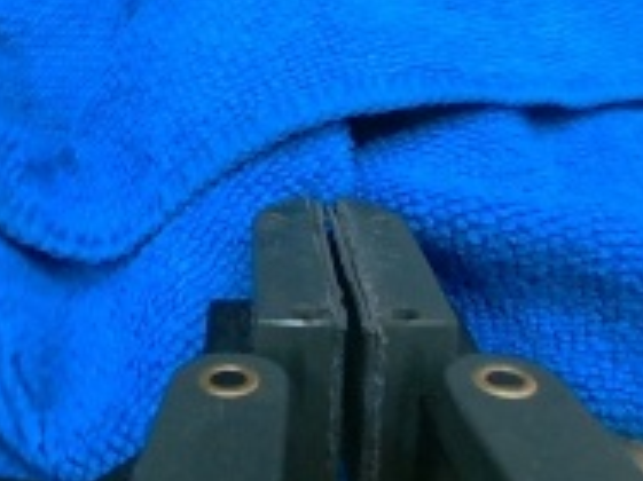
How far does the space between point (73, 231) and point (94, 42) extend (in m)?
0.035

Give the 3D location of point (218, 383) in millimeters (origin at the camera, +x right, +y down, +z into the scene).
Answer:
(-10, 13, 69)

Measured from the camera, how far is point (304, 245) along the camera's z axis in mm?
85

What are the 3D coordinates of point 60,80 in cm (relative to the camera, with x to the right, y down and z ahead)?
(-4.1, -2.5, 11.3)

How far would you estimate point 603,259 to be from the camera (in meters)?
0.090

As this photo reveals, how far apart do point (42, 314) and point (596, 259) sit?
0.218 ft

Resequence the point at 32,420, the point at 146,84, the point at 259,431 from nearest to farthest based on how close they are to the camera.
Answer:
1. the point at 259,431
2. the point at 32,420
3. the point at 146,84

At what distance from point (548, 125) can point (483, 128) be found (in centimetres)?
1.3

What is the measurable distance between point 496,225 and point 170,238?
41 millimetres

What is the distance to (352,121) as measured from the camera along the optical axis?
102 millimetres

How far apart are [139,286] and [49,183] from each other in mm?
19

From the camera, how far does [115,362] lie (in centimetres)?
8.7

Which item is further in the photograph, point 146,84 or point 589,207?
point 146,84

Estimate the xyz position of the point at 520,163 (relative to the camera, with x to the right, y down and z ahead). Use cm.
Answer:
(2.6, -1.0, 10.0)

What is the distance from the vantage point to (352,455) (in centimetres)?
7.9

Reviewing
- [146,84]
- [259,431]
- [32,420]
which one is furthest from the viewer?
[146,84]

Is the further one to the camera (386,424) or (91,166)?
(91,166)

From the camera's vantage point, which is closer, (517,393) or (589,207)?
(517,393)

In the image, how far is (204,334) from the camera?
8.2 cm

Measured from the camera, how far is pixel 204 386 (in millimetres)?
67

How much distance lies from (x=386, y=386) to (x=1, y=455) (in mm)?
47

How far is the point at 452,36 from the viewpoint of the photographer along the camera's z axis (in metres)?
0.109

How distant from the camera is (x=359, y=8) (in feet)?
0.337
